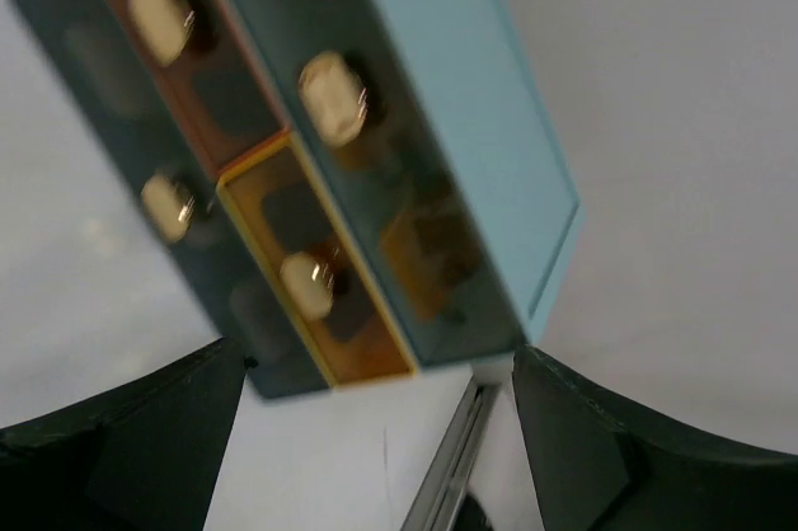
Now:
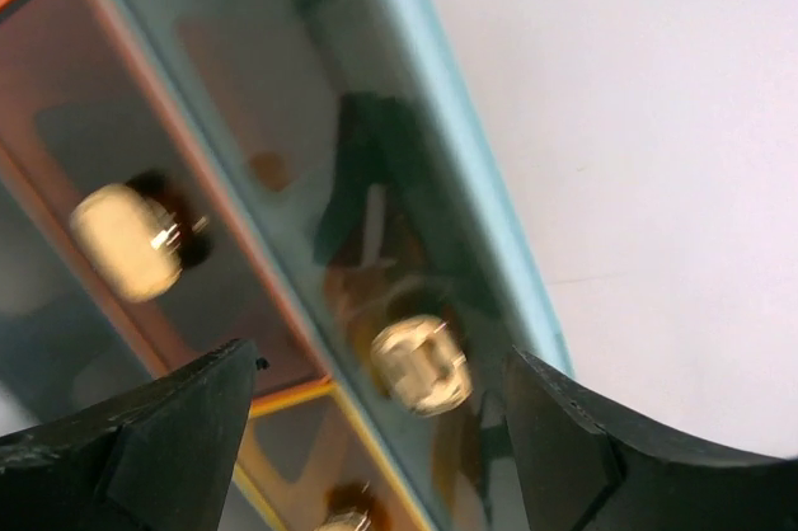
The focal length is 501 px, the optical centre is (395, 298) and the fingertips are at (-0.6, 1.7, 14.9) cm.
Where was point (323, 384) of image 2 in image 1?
[283, 135]
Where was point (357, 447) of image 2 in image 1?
[311, 194]
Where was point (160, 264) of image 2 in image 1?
[181, 37]
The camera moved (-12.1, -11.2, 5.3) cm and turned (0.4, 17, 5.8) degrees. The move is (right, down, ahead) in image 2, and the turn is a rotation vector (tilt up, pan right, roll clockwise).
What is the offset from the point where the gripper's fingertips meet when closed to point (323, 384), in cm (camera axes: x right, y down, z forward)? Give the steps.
In image 1: (283, 135)
Lens distortion: small
With the camera's turn undone = (283, 135) rotated by (-0.4, -17, -5.8) degrees = (92, 140)
Parallax in y = 140 - 384 = -244 px
Pixels from centre = 140 - 298 = -158 px
Depth = (focal length × move down - pixels from centre × move ahead) / parallax = (501 × (-11.2) - (-158) × 5.3) / (-244) = (-5611.2 - (-837.4)) / (-244) = -4773.8 / (-244) = 19.6 cm
Right of the camera = (x - centre x) × depth / focal length = (323 - 395) × 19.6 / 501 = -2.8 cm
Down from the camera = (y - centre y) × depth / focal length = (384 - 298) × 19.6 / 501 = 3.4 cm
From the fingertips = (right, down, depth) - fingertips = (-2.8, 3.4, 19.6) - (-0.6, 1.7, 14.9) = (-2.2, 1.7, 4.7) cm
Between the fingers? no
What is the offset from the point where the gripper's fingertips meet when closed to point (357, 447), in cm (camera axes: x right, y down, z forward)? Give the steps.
In image 1: (311, 194)
Lens distortion: small
With the camera's turn undone = (311, 194) rotated by (-0.4, -17, -5.8) degrees = (134, 205)
Parallax in y = 205 - 447 = -242 px
Pixels from centre = 205 - 298 = -93 px
Depth = (focal length × move down - pixels from centre × move ahead) / parallax = (501 × (-11.2) - (-93) × 5.3) / (-242) = (-5611.2 - (-492.9)) / (-242) = -5118.3 / (-242) = 21.2 cm
Right of the camera = (x - centre x) × depth / focal length = (357 - 395) × 21.2 / 501 = -1.6 cm
Down from the camera = (y - centre y) × depth / focal length = (447 - 298) × 21.2 / 501 = 6.3 cm
From the fingertips = (right, down, depth) - fingertips = (-1.6, 6.3, 21.2) - (-0.6, 1.7, 14.9) = (-1.0, 4.6, 6.3) cm
Between the fingers? no
